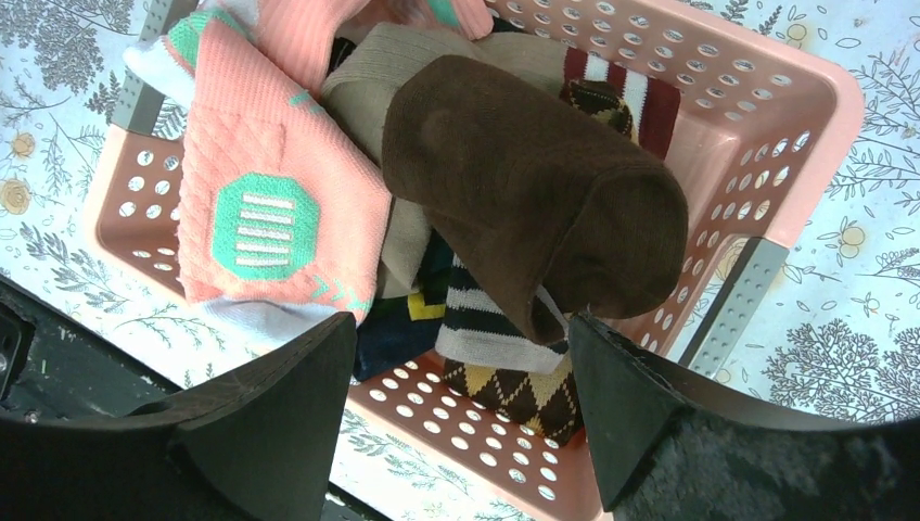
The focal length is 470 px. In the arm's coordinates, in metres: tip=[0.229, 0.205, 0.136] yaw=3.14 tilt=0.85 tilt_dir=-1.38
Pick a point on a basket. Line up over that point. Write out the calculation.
Basket: pixel (825, 141)
Where the gripper would land: (496, 298)
Offset right in the image ≈ 0.124 m
Offset up in the image ≈ 0.061 m
Image right, in the arm's axes = (cos(yaw), sin(yaw)) = (cos(3.14), sin(3.14)) = (-1.000, 0.002)
Image up, in the arm's axes = (-sin(yaw), cos(yaw)) = (-0.002, -1.000)
Move = offset right × image right + offset up × image up = 0.124 × (-1.000, 0.002) + 0.061 × (-0.002, -1.000) = (-0.124, -0.061) m
New position = tip + move = (0.229, 0.205) + (-0.124, -0.061) = (0.105, 0.144) m
Distance to move = √((-0.124)² + (-0.061)²) = 0.138 m
Already lined up (within 0.02 m)? 0.138 ≥ 0.02, so no
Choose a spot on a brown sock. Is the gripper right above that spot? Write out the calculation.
Brown sock: pixel (532, 195)
Where the gripper would land: (496, 298)
Offset right in the image ≈ 0.023 m
Offset up in the image ≈ 0.039 m
Image right, in the arm's axes = (cos(yaw), sin(yaw)) = (cos(3.14), sin(3.14)) = (-1.000, 0.002)
Image up, in the arm's axes = (-sin(yaw), cos(yaw)) = (-0.002, -1.000)
Move = offset right × image right + offset up × image up = 0.023 × (-1.000, 0.002) + 0.039 × (-0.002, -1.000) = (-0.023, -0.039) m
New position = tip + move = (0.229, 0.205) + (-0.023, -0.039) = (0.206, 0.166) m
Distance to move = √((-0.023)² + (-0.039)²) = 0.045 m
Lined up (within 0.02 m)? 0.045 ≥ 0.02, so no
